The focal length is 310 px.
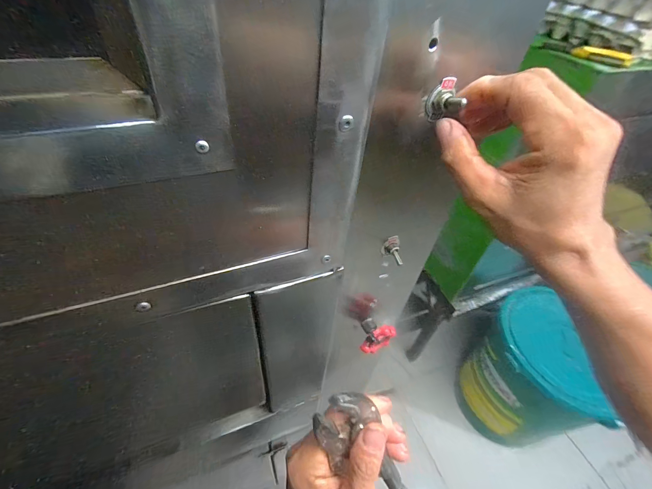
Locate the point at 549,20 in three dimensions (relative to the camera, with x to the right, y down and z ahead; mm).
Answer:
(522, -524, 720)

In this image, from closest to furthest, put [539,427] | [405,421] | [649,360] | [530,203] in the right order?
[530,203], [649,360], [539,427], [405,421]

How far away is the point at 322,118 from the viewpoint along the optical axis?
0.164 m

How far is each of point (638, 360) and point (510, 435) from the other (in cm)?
124.7

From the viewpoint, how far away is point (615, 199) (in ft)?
4.946

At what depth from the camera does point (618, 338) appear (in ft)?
0.687

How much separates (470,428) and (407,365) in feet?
1.079

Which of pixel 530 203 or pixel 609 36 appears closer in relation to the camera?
pixel 530 203

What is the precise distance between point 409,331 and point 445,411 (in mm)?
353

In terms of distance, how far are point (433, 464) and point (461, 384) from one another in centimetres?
32.4

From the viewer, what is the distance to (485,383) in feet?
3.768

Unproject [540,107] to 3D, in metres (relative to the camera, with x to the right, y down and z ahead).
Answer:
(0.117, -0.074, 0.168)

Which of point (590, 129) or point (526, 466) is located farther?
point (526, 466)

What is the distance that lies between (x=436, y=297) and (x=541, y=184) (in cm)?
105.7

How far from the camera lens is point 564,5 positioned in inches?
27.17

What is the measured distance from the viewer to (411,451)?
4.132 feet

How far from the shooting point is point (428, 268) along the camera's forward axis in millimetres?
1148

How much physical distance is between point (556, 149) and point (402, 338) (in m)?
1.373

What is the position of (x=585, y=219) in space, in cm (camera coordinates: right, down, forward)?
(16.0, -1.5, 19.0)

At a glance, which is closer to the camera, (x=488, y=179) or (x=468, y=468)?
(x=488, y=179)

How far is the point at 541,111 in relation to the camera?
168mm

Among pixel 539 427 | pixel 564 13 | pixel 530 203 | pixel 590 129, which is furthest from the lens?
pixel 539 427

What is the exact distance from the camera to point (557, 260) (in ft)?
0.669
